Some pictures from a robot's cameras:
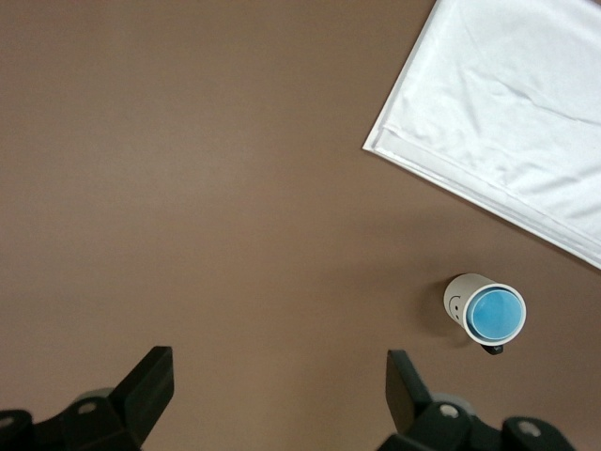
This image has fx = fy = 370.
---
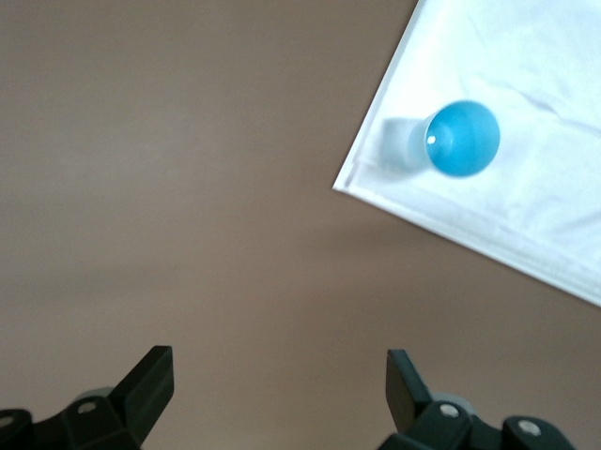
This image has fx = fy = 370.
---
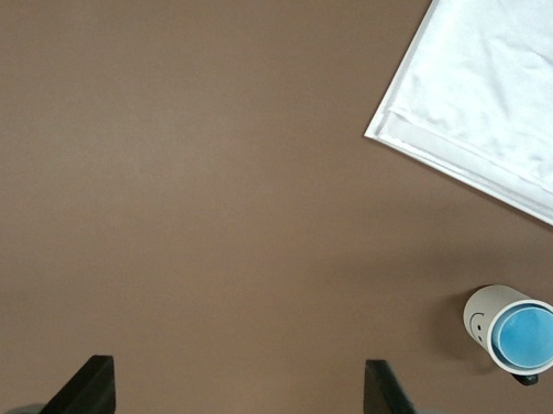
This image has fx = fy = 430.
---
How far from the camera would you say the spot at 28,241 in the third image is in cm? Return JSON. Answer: {"value_cm": 60.5}
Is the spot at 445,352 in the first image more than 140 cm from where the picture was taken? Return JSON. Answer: {"value": false}
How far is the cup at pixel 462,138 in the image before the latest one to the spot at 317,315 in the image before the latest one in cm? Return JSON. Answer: {"value_cm": 27.9}
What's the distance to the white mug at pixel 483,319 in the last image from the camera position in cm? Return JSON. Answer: {"value_cm": 54.3}
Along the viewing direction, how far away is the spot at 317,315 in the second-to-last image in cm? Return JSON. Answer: {"value_cm": 47.6}
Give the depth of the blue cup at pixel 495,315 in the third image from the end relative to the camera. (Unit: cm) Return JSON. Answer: {"value_cm": 53.4}
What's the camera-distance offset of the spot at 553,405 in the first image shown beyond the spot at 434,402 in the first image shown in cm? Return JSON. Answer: {"value_cm": 53.1}
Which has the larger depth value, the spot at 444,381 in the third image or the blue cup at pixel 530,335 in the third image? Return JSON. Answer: {"value": "spot at 444,381 in the third image"}
